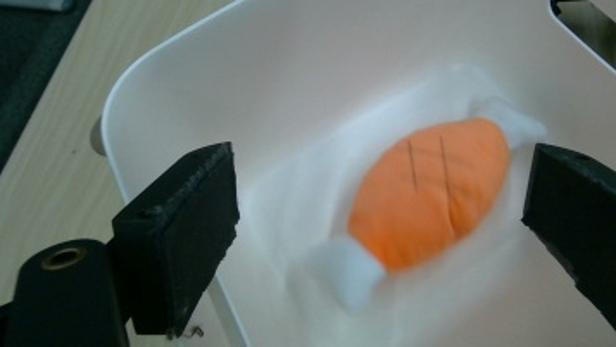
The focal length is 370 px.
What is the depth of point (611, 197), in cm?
7.1
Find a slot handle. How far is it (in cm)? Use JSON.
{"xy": [609, 38], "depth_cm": 32.6}
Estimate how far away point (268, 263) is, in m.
0.260
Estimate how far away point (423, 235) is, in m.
0.237
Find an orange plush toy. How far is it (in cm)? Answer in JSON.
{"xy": [432, 190], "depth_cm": 24.0}
